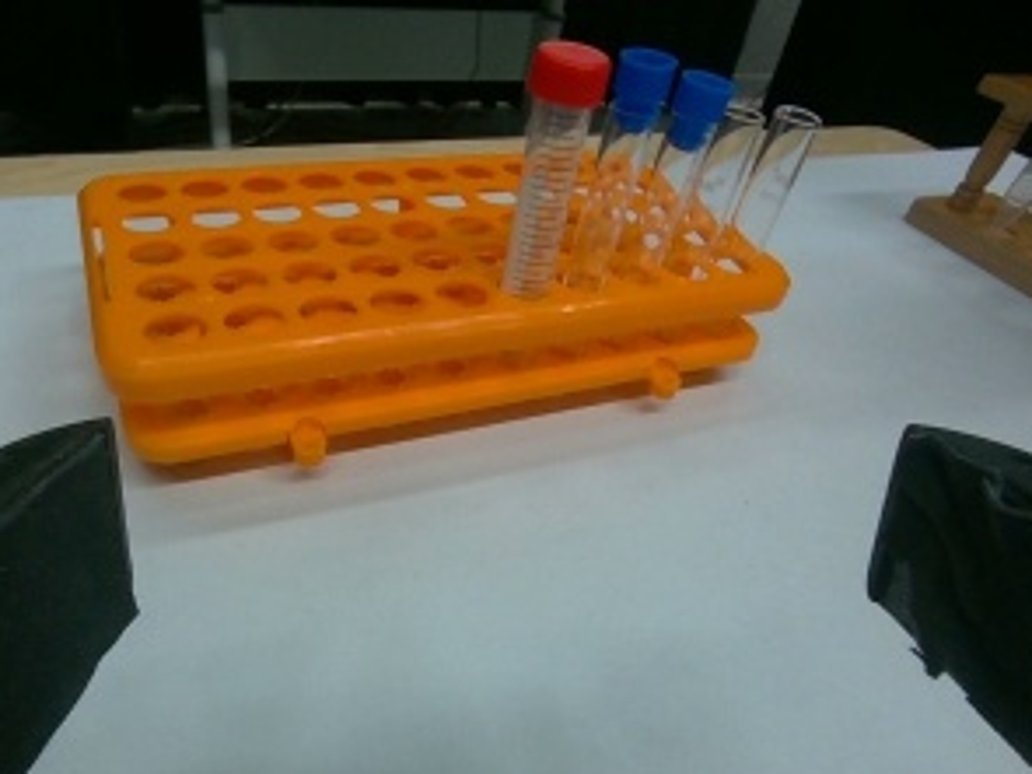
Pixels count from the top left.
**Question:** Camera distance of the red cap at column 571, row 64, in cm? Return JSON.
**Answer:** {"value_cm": 20.1}

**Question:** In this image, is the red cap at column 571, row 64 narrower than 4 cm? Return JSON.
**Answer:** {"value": true}

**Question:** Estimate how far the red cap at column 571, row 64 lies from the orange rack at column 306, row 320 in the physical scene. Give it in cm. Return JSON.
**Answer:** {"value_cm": 10.3}

